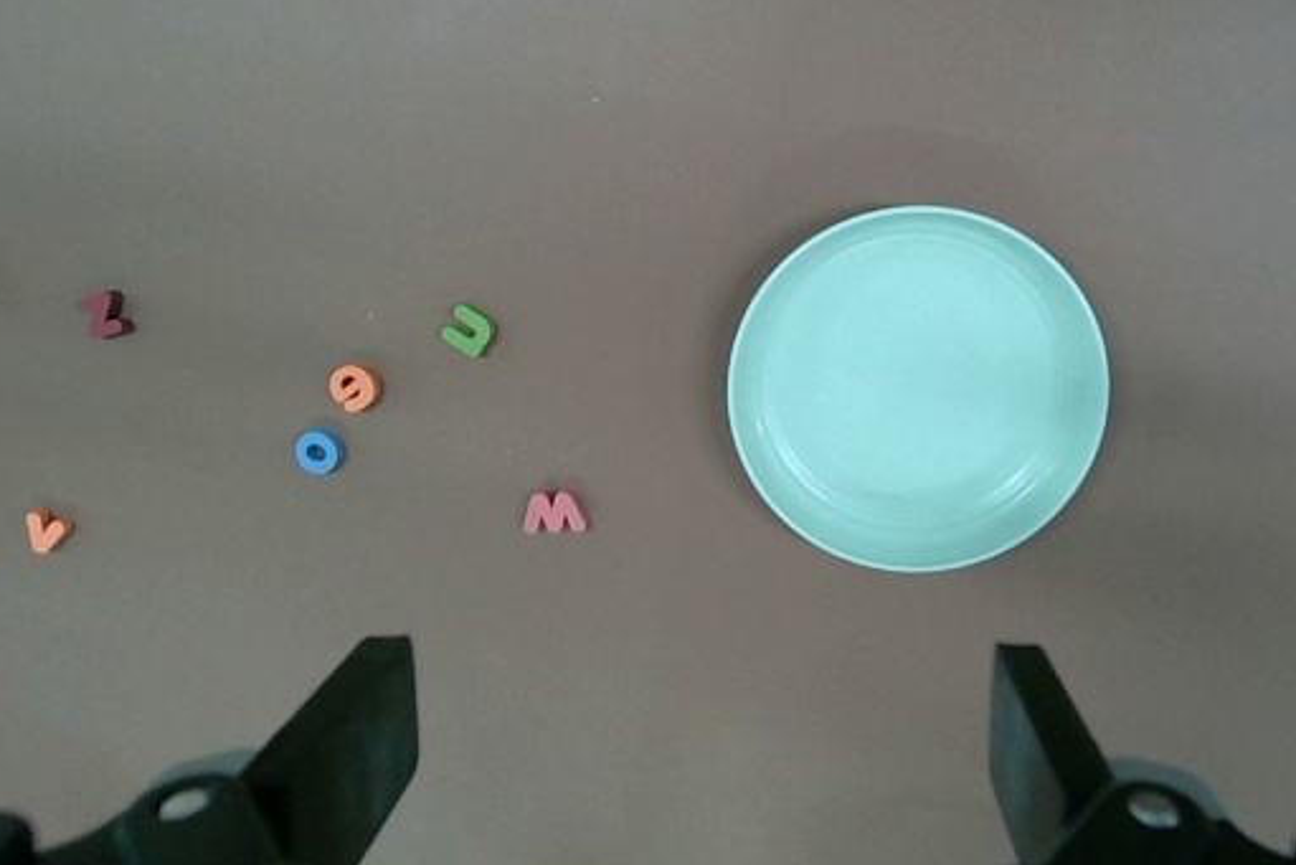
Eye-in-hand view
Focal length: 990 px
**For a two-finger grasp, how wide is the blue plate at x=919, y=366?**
8 inches

